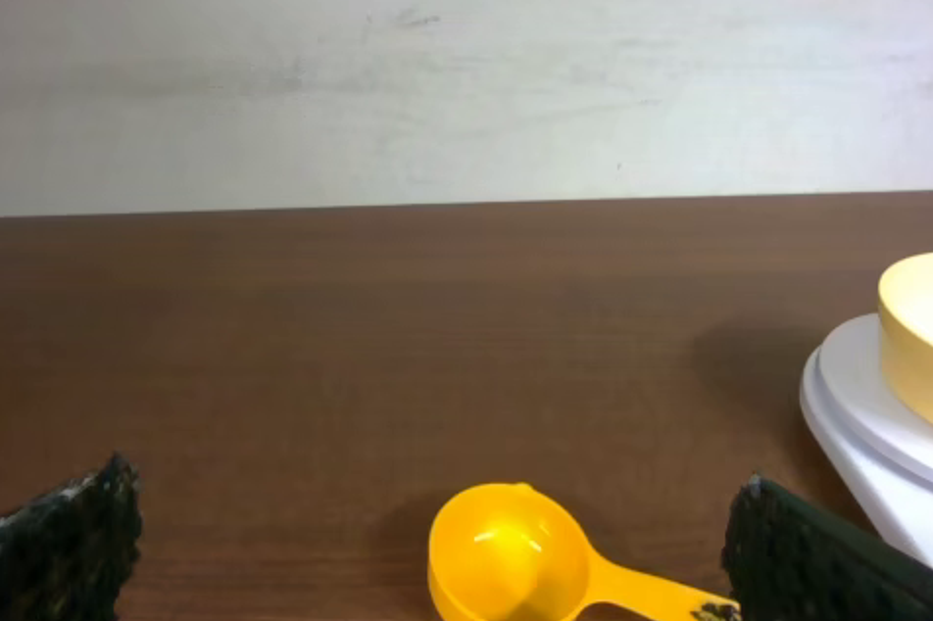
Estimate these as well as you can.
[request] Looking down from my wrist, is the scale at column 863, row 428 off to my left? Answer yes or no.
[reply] No
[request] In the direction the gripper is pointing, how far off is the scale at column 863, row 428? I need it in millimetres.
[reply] Approximately 166 millimetres
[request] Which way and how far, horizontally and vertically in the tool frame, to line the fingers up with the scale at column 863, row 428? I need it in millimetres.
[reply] Right by 197 millimetres / down by 119 millimetres
